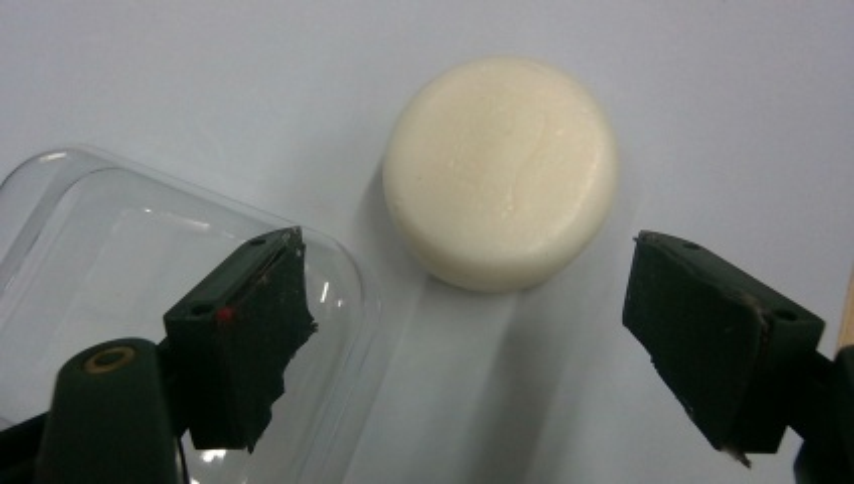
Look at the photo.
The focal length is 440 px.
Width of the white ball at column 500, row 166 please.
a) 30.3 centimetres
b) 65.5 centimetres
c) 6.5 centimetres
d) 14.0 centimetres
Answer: c
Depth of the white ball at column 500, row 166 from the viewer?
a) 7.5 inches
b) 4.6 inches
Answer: b
